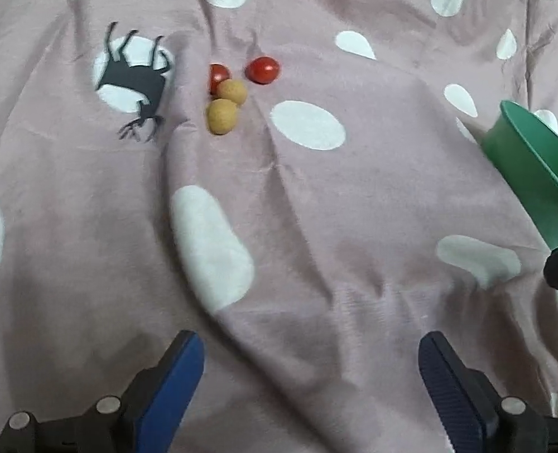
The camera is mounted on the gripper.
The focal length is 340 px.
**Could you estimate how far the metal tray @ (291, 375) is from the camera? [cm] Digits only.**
not in frame

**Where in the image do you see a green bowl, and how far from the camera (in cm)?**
(545, 173), 23.3 centimetres

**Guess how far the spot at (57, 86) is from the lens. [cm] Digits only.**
20.3

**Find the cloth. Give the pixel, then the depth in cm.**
(370, 216), 23.5 centimetres

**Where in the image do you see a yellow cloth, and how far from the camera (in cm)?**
not in this picture

